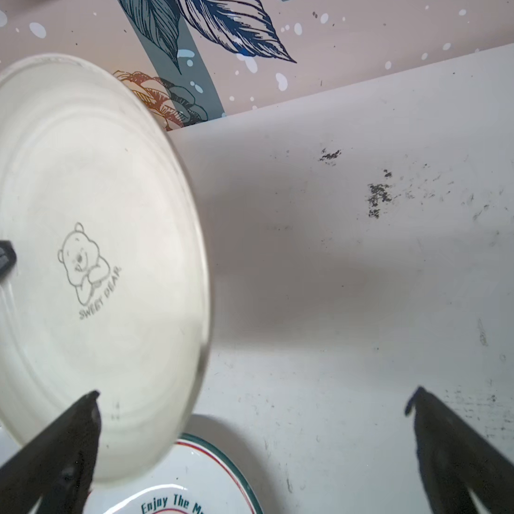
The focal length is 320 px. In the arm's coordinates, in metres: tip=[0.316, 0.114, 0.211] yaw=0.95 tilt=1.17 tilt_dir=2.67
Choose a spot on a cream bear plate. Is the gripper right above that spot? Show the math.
Cream bear plate: at (70, 182)
Spot straight below the gripper: (342, 462)
Offset right in the picture ≈ -0.099 m
Offset up in the picture ≈ 0.107 m
Picture right, in the arm's axes = (cos(yaw), sin(yaw)) = (cos(0.95), sin(0.95)) = (0.582, 0.813)
Picture up, in the arm's axes = (-sin(yaw), cos(yaw)) = (-0.813, 0.582)
Move = offset right × picture right + offset up × picture up = -0.099 × (0.582, 0.813) + 0.107 × (-0.813, 0.582) = (-0.145, -0.018) m
Target = tip + move = (0.316, 0.114) + (-0.145, -0.018) = (0.171, 0.096) m
Distance to move = √((-0.145)² + (-0.018)²) = 0.146 m
Lined up (within 0.02 m)? 0.146 ≥ 0.02, so no
